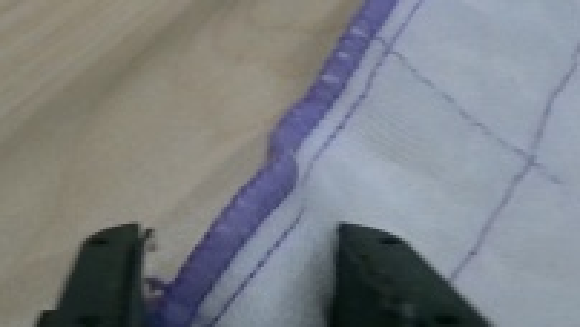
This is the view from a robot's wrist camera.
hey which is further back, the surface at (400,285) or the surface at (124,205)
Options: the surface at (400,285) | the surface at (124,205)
the surface at (124,205)
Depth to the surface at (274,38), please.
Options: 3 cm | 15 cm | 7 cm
15 cm
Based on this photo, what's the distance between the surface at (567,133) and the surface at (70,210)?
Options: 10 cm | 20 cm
10 cm
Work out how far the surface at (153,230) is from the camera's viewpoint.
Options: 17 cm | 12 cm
12 cm
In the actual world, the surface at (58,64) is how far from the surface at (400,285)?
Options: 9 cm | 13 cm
9 cm
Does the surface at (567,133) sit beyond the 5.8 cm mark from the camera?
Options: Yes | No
Yes
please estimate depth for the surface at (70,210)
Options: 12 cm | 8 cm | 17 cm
12 cm
